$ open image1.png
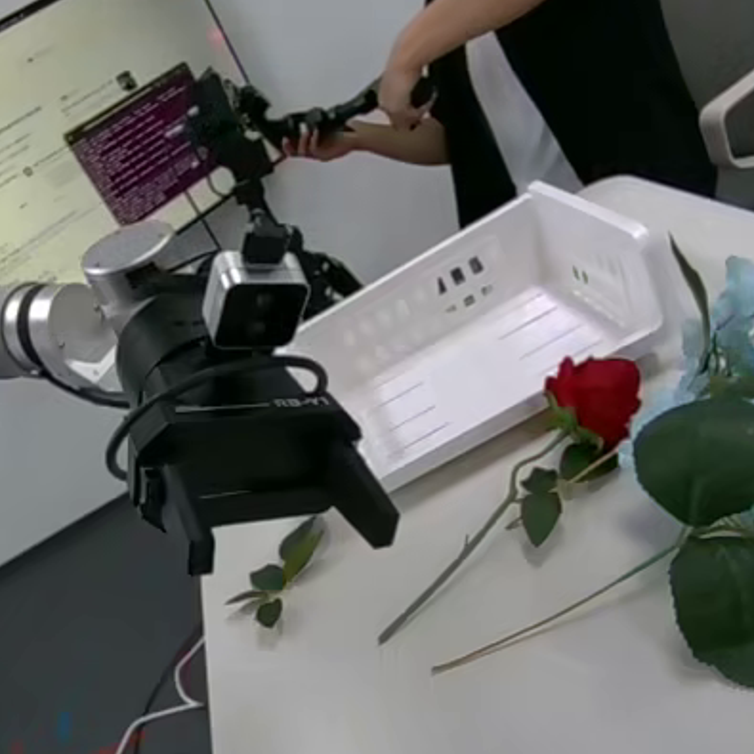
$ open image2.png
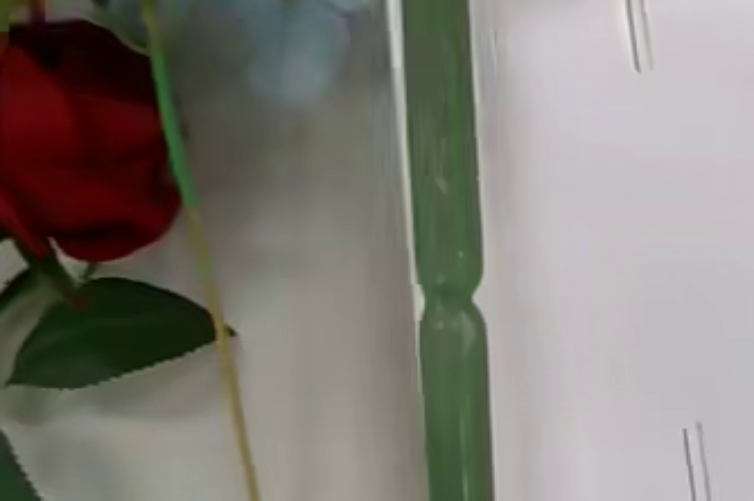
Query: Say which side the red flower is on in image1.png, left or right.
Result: Right
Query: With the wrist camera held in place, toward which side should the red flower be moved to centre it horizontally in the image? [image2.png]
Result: Right
